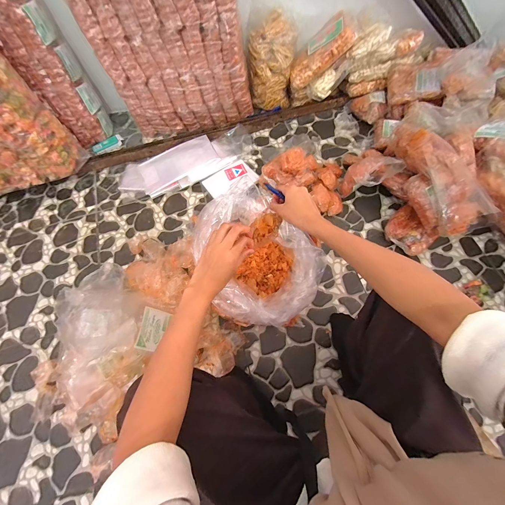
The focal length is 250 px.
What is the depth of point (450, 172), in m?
0.66
